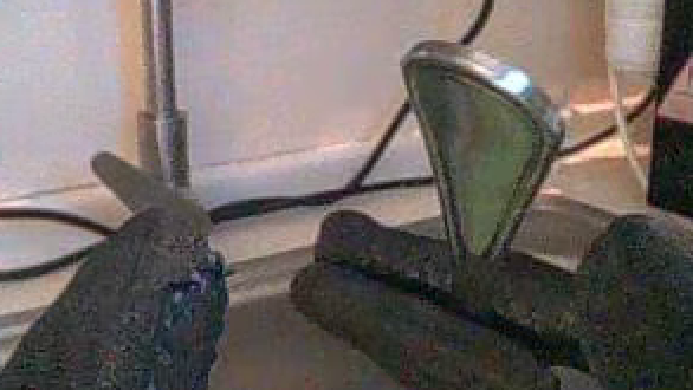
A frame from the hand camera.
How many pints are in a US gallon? There are 8 US pints in a US gallon.
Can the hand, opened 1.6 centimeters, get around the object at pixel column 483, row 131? nope
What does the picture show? Dark gripper fingers hold a shiny-rimmed, greenish object in front of a pale wall with black cables running along it.
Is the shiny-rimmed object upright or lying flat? It is upright, with its narrow end down between the dark fingers.
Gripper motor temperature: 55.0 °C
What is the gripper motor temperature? 55.0 °C
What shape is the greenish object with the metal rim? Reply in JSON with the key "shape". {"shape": "rounded triangle"}
